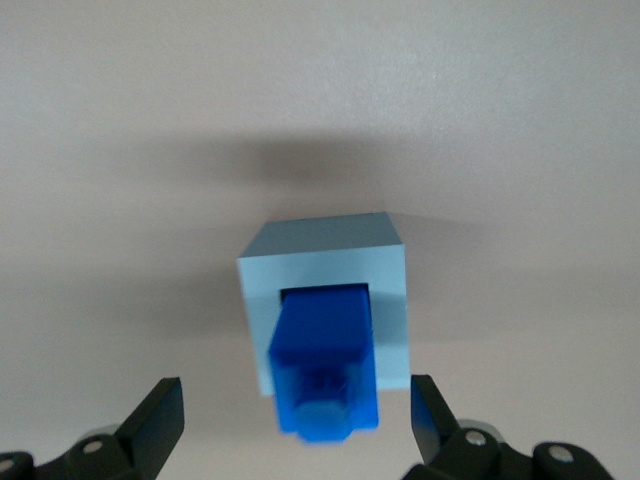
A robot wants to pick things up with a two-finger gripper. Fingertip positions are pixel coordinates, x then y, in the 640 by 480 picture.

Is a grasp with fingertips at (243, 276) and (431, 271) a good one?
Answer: No

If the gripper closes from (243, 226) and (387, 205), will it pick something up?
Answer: No

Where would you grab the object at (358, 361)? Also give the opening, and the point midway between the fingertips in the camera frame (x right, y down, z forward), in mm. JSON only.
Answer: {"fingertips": [[241, 373], [411, 359]], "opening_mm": 81, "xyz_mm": [0, 60, 182]}

